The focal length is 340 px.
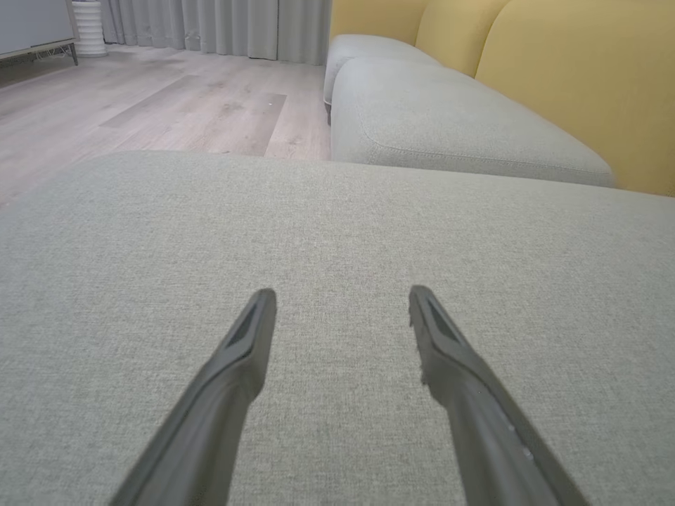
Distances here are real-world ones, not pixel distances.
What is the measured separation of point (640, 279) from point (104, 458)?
0.392 metres

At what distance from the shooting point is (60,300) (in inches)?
8.41

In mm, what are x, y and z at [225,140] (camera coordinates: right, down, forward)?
(-491, -495, 1526)

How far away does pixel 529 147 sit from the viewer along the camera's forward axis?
0.692 metres

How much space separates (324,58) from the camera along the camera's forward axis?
3.494m

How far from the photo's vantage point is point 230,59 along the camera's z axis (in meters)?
3.240

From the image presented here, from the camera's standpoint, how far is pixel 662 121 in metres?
0.662

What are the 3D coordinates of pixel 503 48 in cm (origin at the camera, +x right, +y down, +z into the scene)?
(64.3, -79.2, 132.9)

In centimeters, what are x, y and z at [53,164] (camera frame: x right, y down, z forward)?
(-99.0, -31.1, 118.4)

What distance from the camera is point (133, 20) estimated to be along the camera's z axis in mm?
3263

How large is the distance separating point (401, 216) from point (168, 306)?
211 mm

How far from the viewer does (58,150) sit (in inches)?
50.41

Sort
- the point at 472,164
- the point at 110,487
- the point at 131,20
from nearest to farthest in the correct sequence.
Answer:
the point at 110,487 < the point at 472,164 < the point at 131,20

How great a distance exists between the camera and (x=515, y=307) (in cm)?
23.9

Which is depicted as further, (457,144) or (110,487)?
(457,144)

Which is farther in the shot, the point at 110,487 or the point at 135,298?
the point at 135,298

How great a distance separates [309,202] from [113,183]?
20.4cm

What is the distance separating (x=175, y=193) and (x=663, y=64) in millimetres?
945

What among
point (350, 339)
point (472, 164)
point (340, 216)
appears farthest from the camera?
point (472, 164)

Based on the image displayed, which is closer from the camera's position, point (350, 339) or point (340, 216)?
point (350, 339)

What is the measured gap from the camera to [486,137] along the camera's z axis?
69.9cm

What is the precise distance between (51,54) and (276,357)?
3576 millimetres

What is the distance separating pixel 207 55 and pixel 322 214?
3.683 meters
